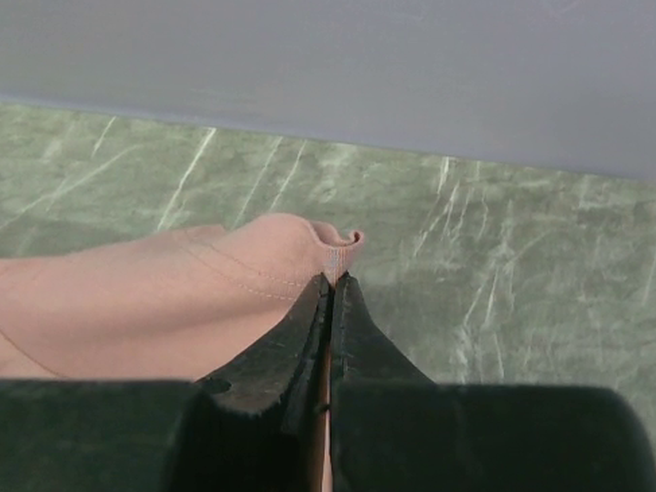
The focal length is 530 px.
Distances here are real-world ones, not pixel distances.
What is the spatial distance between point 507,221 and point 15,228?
0.32 meters

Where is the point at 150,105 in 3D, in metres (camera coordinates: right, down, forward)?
(-0.119, -0.094, 0.356)

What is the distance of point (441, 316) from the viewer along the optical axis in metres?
0.33

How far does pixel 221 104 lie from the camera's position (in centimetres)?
34.4

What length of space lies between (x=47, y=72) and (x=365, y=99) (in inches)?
7.82

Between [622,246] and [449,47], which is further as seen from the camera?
[622,246]

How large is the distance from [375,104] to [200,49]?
0.345 ft

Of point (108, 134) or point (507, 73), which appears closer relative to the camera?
point (507, 73)

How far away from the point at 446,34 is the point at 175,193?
0.20 metres

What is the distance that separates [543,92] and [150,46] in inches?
8.56

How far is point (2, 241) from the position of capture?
0.34 m

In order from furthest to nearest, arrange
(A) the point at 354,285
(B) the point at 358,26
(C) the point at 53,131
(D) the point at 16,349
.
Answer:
(C) the point at 53,131, (D) the point at 16,349, (B) the point at 358,26, (A) the point at 354,285

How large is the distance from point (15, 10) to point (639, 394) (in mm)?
417

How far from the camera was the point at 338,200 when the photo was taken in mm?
352

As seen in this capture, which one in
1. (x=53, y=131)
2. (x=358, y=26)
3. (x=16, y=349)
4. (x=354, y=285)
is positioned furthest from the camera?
(x=53, y=131)

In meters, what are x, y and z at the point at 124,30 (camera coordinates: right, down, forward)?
(-0.107, -0.114, 0.278)

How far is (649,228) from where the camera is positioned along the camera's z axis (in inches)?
13.77

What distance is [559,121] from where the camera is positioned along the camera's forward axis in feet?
1.01

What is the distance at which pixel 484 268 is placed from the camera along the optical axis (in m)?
0.34

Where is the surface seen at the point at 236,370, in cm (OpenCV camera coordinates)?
(-1.4, 1.9, 8.5)

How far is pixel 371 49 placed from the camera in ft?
0.87

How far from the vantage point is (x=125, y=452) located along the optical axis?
1.28 inches

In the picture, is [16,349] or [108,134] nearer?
[16,349]
